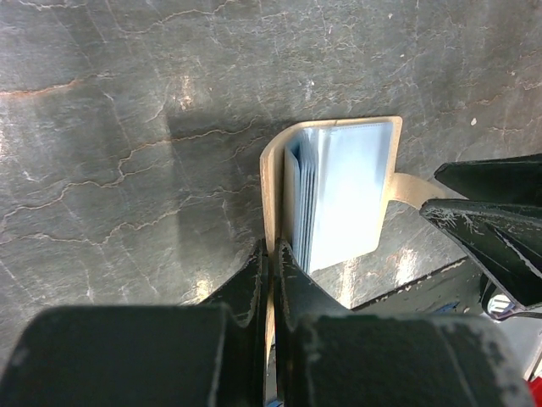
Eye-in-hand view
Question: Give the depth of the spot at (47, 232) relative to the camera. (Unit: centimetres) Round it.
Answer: 14 cm

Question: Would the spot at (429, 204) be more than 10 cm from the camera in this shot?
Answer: yes

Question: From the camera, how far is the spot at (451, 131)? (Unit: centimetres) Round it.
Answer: 26 cm

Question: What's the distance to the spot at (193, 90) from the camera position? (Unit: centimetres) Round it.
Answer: 15 cm

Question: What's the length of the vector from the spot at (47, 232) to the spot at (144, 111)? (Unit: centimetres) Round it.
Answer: 7 cm

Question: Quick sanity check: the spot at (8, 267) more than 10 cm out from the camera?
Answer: yes

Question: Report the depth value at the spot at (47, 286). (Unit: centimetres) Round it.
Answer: 15 cm

